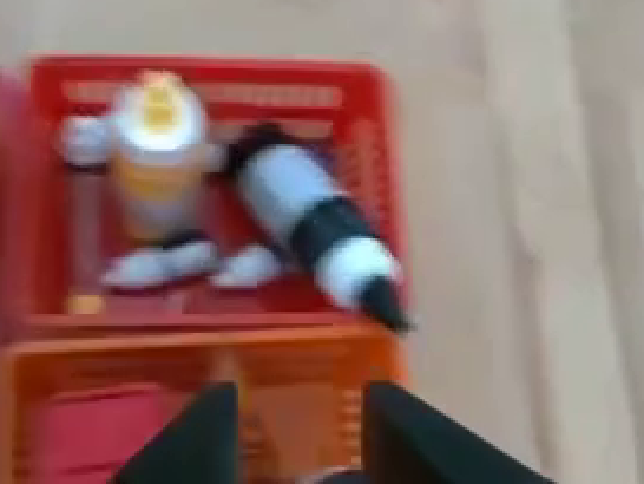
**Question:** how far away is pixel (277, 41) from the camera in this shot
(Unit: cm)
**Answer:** approximately 39.4 centimeters

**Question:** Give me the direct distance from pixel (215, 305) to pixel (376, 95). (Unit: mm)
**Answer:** approximately 114 millimeters

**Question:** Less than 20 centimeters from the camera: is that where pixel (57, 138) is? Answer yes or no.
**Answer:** no

